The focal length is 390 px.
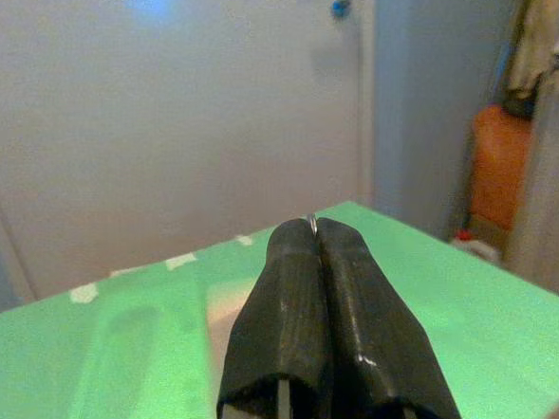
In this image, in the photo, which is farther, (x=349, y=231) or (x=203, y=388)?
(x=203, y=388)

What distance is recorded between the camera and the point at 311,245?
0.084 metres

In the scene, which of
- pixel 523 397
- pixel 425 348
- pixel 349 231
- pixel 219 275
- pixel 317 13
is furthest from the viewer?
pixel 317 13

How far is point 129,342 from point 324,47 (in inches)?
29.95

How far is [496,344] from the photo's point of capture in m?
0.411

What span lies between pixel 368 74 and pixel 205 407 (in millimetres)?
845

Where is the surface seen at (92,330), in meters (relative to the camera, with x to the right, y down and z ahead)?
(-0.234, 0.151, 0.485)

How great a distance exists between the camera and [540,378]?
0.370 m

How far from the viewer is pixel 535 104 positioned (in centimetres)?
88.8

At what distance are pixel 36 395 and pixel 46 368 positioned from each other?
38 millimetres

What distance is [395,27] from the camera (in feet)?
3.079

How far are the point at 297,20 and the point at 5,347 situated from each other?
2.663 ft

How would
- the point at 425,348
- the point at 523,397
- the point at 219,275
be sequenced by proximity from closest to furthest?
the point at 425,348 → the point at 523,397 → the point at 219,275

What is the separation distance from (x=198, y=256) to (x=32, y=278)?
1.712 feet

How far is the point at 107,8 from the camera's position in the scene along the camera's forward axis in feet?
2.457

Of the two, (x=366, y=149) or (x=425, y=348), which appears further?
(x=366, y=149)

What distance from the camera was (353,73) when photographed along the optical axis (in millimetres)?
952

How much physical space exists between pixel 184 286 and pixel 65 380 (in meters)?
0.181

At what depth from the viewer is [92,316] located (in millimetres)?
510

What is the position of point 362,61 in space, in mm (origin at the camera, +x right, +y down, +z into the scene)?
(205, -368, 948)

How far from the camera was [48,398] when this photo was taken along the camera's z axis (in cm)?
39.5

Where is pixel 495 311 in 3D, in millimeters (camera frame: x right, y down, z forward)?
(257, 121, 454)

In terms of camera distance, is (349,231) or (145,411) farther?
(145,411)
